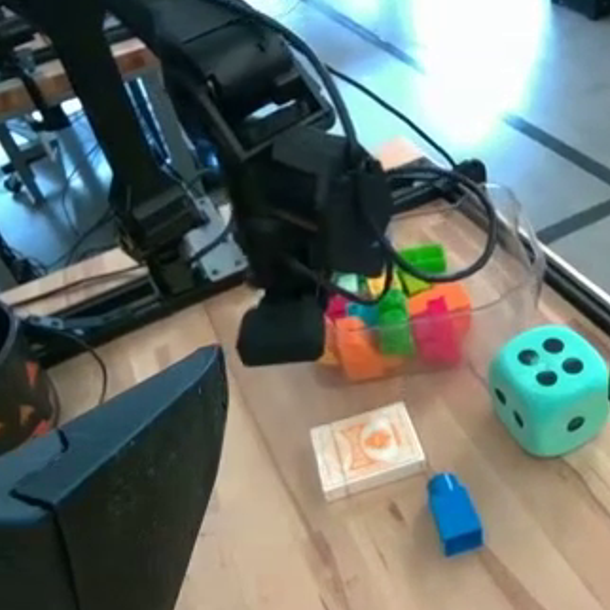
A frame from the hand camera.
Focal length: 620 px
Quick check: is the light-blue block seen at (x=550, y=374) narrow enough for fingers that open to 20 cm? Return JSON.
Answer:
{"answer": true}
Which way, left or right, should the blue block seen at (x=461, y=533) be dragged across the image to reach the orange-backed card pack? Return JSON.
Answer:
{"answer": "left"}
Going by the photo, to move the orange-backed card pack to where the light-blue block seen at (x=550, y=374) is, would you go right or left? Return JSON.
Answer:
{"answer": "right"}
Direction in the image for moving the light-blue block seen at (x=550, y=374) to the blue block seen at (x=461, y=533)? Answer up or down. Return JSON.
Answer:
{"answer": "down"}
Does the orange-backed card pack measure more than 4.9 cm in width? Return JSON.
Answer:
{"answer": true}
